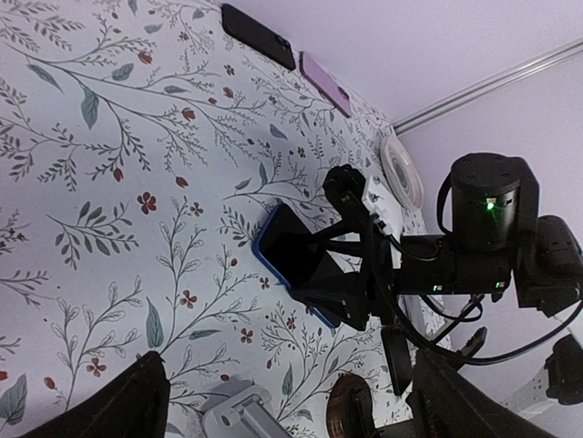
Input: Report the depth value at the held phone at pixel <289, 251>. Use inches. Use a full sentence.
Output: The distance from the camera to the held phone at pixel <289, 251> is 12.4 inches.
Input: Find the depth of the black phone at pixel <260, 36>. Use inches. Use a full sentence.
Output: The black phone at pixel <260, 36> sits 16.4 inches from the camera.
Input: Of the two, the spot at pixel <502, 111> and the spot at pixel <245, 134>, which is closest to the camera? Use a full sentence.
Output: Of the spot at pixel <502, 111> and the spot at pixel <245, 134>, the lower depth value goes to the spot at pixel <245, 134>.
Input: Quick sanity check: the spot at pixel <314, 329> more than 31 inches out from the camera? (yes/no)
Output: no
